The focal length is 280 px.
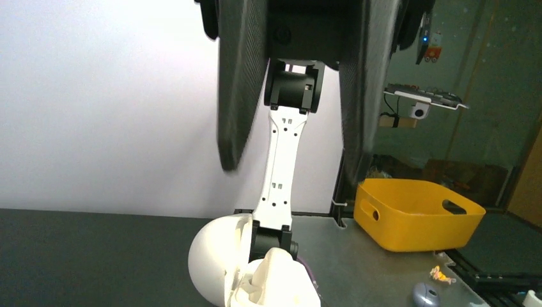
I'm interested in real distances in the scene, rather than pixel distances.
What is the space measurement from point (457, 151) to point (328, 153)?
2.834 m

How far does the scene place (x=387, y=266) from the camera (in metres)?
0.634

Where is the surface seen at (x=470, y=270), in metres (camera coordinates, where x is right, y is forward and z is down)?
(0.468, 0.652, 0.271)

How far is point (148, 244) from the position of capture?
0.599 metres

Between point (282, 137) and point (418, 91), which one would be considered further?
point (418, 91)

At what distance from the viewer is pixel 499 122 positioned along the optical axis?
289.6cm

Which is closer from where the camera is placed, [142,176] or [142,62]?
[142,62]

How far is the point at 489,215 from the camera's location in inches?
119.68

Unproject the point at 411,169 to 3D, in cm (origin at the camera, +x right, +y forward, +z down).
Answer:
(147.9, 296.8, 14.3)

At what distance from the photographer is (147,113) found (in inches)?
26.63

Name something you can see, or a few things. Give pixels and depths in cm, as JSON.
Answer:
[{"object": "yellow bin", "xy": [416, 218], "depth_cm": 63.8}]

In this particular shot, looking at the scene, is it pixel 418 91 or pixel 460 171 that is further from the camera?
pixel 460 171

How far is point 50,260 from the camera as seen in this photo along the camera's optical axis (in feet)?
1.681

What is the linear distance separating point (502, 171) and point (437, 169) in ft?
2.677

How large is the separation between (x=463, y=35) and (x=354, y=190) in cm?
259.8

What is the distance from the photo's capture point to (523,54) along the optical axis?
2683 mm

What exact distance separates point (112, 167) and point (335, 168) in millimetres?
595

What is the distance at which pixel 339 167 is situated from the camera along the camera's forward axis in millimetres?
799
